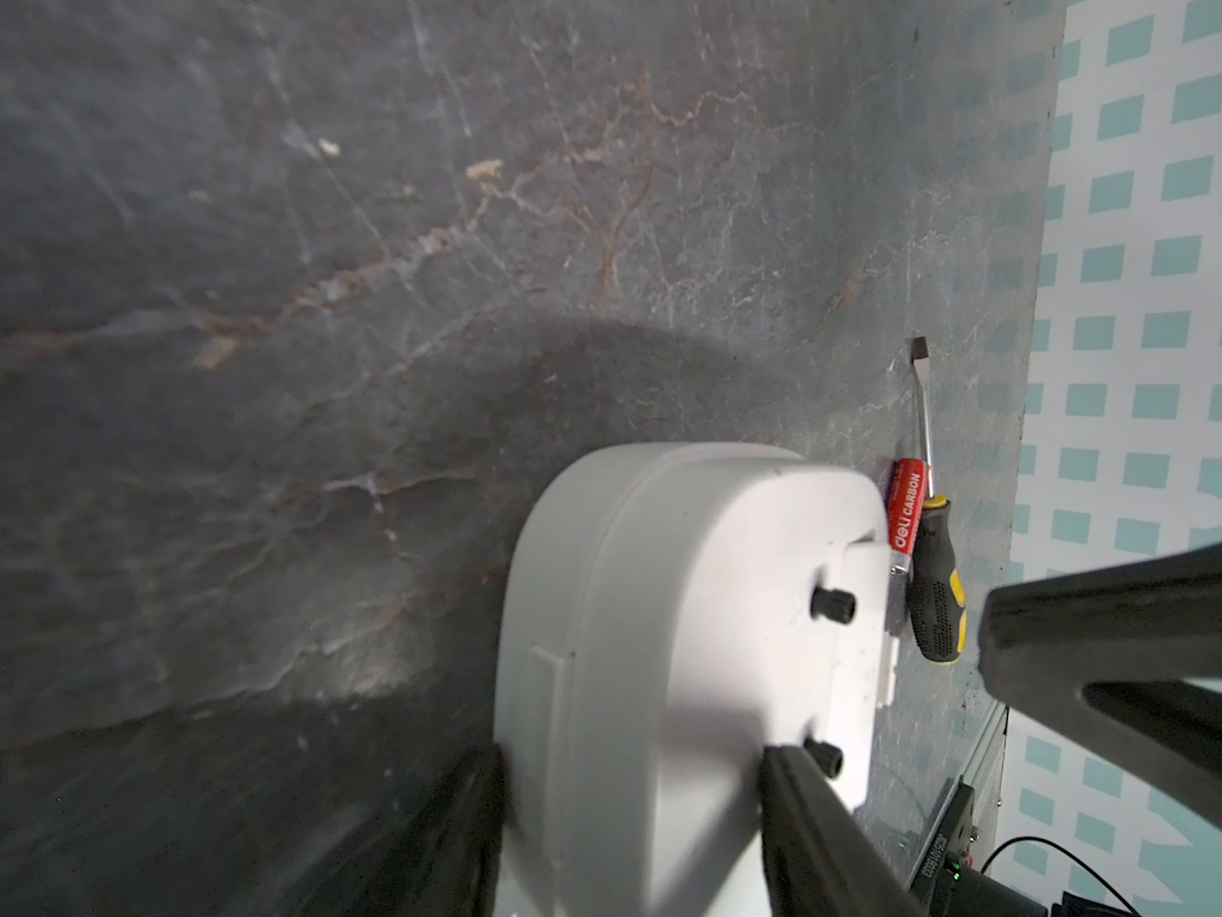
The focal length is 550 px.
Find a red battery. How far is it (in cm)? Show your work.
Location: (904, 503)
Endpoints: (897, 553), (913, 458)
Size in the image = sqrt((913 - 897)**2 + (553 - 458)**2) = 96 px
Actual size ~ 4.1 cm
Depth = focal length * actual size / size in the image = 550 * 4.1 / 96 = 23.5 cm
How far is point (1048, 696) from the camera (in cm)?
11.2
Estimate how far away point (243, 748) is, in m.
0.070
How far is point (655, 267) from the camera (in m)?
0.119
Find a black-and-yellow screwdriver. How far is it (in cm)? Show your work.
Location: (937, 602)
Endpoints: (918, 338), (941, 662)
Size in the image = sqrt((941 - 918)**2 + (662 - 338)**2) = 325 px
Actual size ~ 15.5 cm
Depth = focal length * actual size / size in the image = 550 * 15.5 / 325 = 26.2 cm
